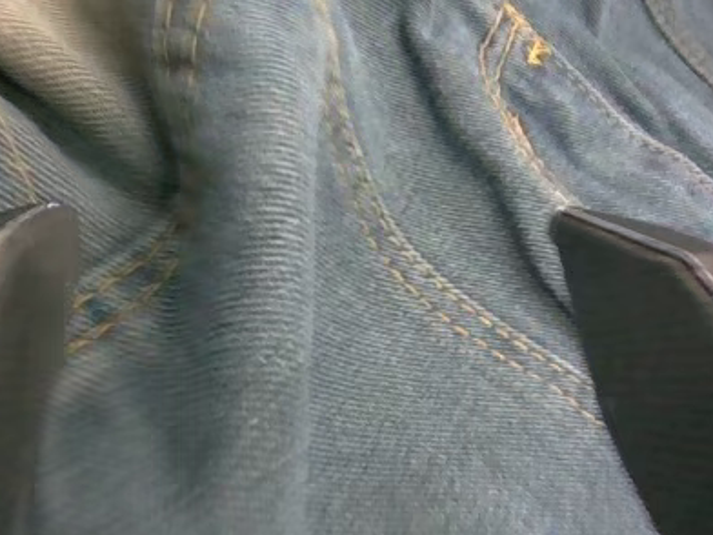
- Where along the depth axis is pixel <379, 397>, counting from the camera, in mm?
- The distance between the lens and pixel <379, 397> is 122mm.
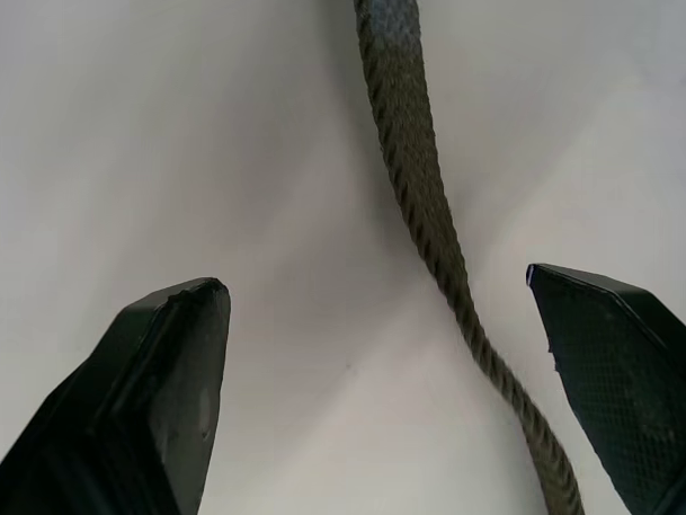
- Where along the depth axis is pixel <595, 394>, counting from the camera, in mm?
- The distance between the lens and pixel <595, 394> is 76mm.
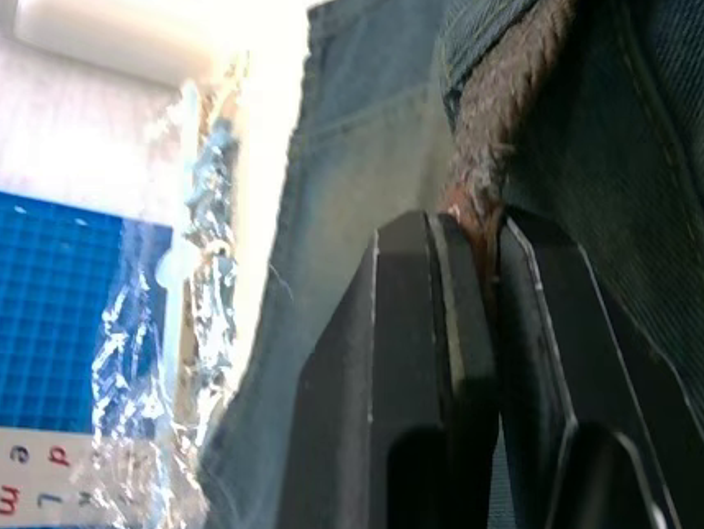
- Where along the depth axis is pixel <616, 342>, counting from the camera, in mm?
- The distance between the lens and pixel <616, 342> is 63mm.
